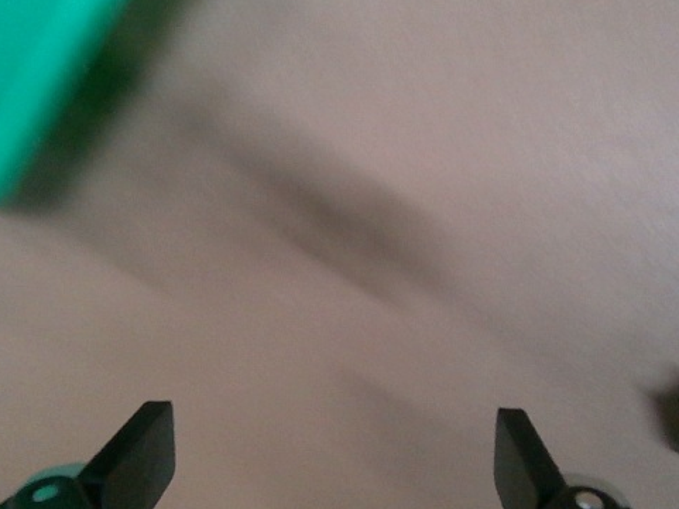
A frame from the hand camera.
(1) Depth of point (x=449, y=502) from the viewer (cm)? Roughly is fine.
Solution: 25 cm
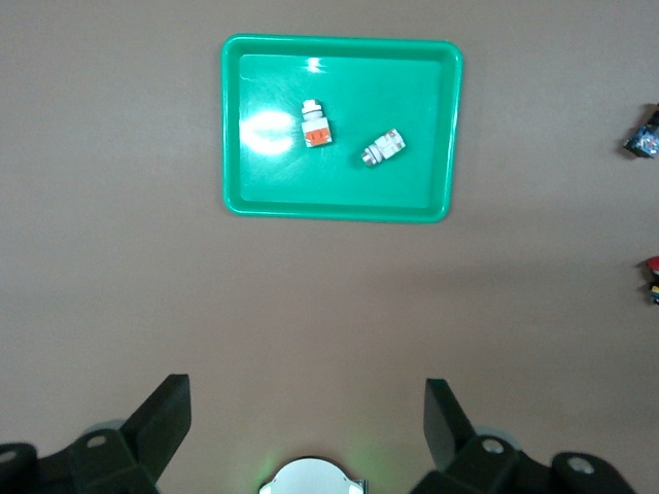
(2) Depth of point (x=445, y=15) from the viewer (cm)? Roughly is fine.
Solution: 56 cm
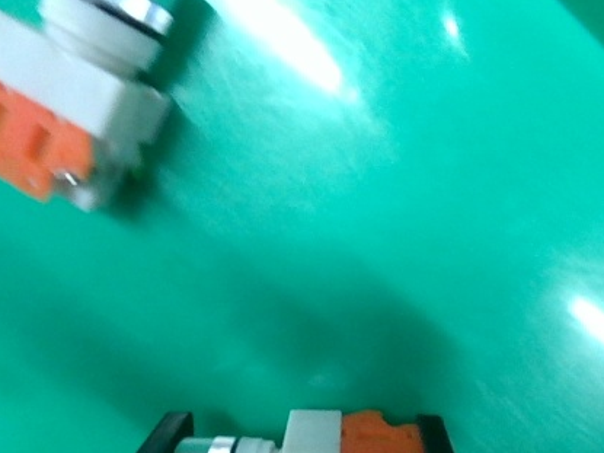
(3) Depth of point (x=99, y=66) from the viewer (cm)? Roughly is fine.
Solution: 13 cm
